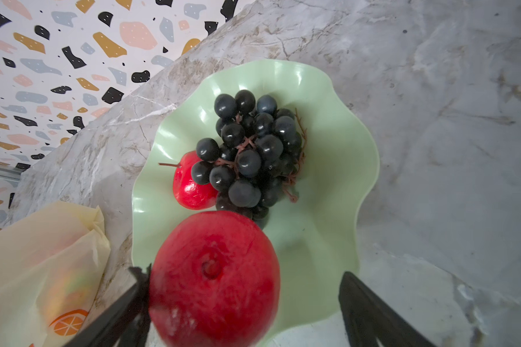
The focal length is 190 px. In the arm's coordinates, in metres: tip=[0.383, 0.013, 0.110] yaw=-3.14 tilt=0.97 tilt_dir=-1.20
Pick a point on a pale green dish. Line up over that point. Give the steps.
Pale green dish: at (309, 229)
Spot straight below the gripper: (249, 283)
Gap right in the picture: about 0.015 m
Gap up in the picture: about 0.035 m
Picture right, in the arm's axes = (cos(yaw), sin(yaw)) = (cos(-3.14), sin(-3.14)) = (-1.000, -0.002)
Picture up, in the arm's axes = (-sin(yaw), cos(yaw)) = (0.002, -1.000)
Move = gap right * picture right + gap up * picture up = 0.015 * (-1.000, -0.002) + 0.035 * (0.002, -1.000) = (-0.015, -0.035) m
New position = tip + move = (0.383, 0.013) + (-0.015, -0.035) = (0.368, -0.022) m
Length of the move = sqrt((-0.015)^2 + (-0.035)^2) = 0.038 m
Lined up already (within 0.02 m)? 0.038 >= 0.02, so no
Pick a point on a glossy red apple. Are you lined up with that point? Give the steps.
Glossy red apple: at (195, 197)
Spot straight below the gripper: (249, 283)
Gap right in the picture: about -0.076 m
Gap up in the picture: about 0.061 m
Picture right, in the arm's axes = (cos(yaw), sin(yaw)) = (cos(-3.14), sin(-3.14)) = (-1.000, -0.002)
Picture up, in the arm's axes = (-sin(yaw), cos(yaw)) = (0.002, -1.000)
Move = gap right * picture right + gap up * picture up = -0.076 * (-1.000, -0.002) + 0.061 * (0.002, -1.000) = (0.076, -0.061) m
New position = tip + move = (0.383, 0.013) + (0.076, -0.061) = (0.459, -0.048) m
Length of the move = sqrt(0.076^2 + (-0.061)^2) = 0.097 m
Lined up (within 0.02 m)? 0.097 >= 0.02, so no
